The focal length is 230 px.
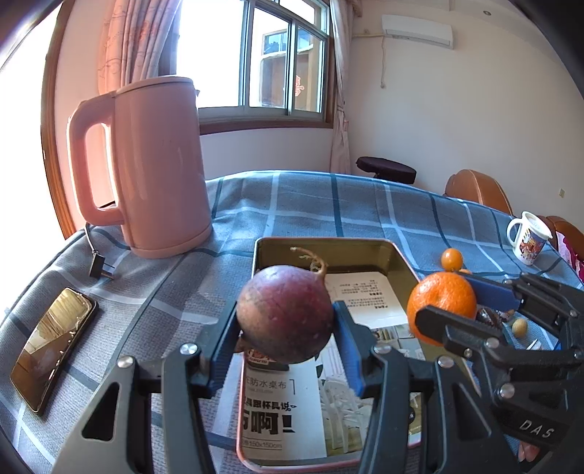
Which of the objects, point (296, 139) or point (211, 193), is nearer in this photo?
point (211, 193)

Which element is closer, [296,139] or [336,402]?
[336,402]

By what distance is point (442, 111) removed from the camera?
1.556 metres

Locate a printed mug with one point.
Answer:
(529,239)

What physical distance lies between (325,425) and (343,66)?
252.9 cm

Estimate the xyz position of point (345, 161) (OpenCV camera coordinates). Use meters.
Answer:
(0.658, -0.973, 2.267)

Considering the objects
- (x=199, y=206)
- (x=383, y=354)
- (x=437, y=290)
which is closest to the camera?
(x=383, y=354)

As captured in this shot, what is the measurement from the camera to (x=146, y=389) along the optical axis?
0.060 meters

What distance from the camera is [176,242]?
0.269 meters

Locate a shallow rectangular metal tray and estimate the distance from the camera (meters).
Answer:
(403, 261), 0.203 meters

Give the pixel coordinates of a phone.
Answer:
[50, 348]

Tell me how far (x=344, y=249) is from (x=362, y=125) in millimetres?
2497

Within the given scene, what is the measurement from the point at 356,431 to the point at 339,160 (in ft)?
8.061

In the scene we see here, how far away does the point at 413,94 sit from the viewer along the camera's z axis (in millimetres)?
1650

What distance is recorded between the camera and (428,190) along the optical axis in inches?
80.72

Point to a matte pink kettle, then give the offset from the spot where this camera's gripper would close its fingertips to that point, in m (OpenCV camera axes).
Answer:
(153, 168), offset (-0.157, -0.132, 0.089)

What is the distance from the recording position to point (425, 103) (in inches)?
63.85

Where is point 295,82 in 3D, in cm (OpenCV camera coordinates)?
(8.6, -138.2, 146.8)

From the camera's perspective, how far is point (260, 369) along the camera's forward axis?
0.148m

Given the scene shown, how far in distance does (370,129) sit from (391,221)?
232.5 centimetres

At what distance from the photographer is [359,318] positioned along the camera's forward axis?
19.9 cm
